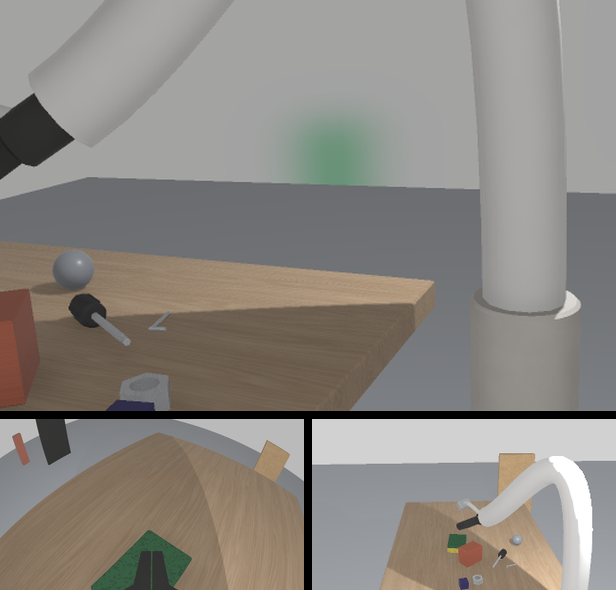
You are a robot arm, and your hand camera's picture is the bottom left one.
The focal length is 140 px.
In this image, which is closer: the sponge at pixel (130, 561) or point (182, 487)?
=> the sponge at pixel (130, 561)
Between the sponge at pixel (130, 561) and point (148, 458), what's the distance? Roughly is fine. Say it as you would aloud.
=> thirty centimetres
I want to know how far point (46, 440) is from the camera. Roughly is fine. Say it as you would aloud.
=> one hundred fifty-two centimetres
Tell me how far into the scene point (78, 489) sits, measured from the camera. Roughly is fine. Say it as you would aloud.
=> twenty-eight centimetres
what is the distance from camera to point (69, 468) minus the distance to point (190, 497)
Roughly is fine. Say it as you would aloud.
=> one hundred forty-two centimetres
i need the depth for point (197, 456)
Roughly is fine. Say it as you would aloud.
=> forty-three centimetres
